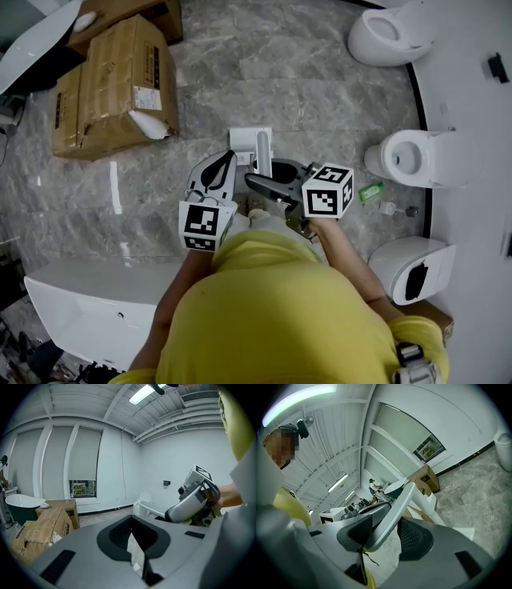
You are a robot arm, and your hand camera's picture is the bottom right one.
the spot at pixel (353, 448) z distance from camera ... 2.02 m.
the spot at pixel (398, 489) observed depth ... 1.90 m.
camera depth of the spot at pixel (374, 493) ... 2.92 m.
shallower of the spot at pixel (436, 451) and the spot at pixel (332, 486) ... The spot at pixel (436, 451).
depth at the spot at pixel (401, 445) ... 1.47 m.
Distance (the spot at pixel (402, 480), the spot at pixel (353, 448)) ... 2.27 m.
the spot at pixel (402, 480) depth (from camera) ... 2.14 m.
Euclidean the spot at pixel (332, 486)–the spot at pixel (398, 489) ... 2.69 m.
